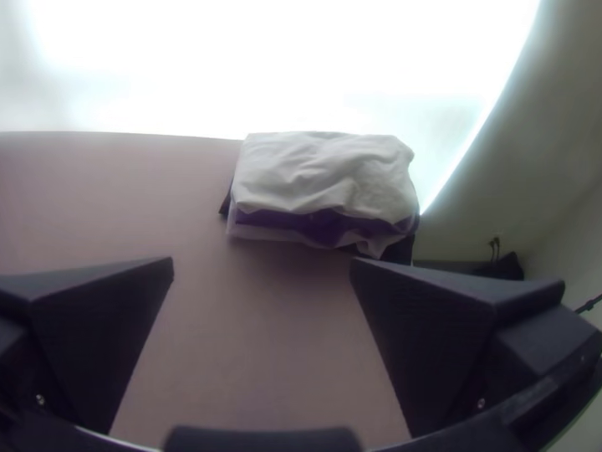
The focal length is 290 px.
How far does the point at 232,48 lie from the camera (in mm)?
527

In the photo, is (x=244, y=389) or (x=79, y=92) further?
(x=79, y=92)

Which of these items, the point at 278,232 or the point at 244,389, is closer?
the point at 244,389

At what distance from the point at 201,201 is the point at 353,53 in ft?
1.474

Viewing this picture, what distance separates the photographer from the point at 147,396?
12.33 inches

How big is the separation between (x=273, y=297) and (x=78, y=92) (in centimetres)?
77.6

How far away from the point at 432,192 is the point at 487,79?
1.476ft

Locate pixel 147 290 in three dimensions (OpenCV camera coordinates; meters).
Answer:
(-0.048, 0.022, 0.082)

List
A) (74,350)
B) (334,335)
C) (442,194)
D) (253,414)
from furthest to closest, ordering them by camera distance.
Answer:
1. (442,194)
2. (334,335)
3. (253,414)
4. (74,350)

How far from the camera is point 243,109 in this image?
66.9cm

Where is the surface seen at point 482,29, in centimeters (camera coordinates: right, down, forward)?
(44.1, -42.2, 44.6)

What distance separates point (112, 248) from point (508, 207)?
4.474 feet

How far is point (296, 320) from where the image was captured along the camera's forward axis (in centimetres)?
41.7

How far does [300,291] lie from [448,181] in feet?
2.337

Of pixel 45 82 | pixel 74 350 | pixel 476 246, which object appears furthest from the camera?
pixel 476 246

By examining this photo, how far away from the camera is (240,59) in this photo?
551 mm

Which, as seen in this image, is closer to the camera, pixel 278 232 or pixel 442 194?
pixel 278 232

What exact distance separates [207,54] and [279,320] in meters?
0.564

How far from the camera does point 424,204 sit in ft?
3.247

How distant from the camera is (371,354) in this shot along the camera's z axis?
1.322 ft

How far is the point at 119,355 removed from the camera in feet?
0.208

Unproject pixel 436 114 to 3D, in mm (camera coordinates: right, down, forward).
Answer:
(372, -282, 664)

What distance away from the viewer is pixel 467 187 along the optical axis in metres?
0.911
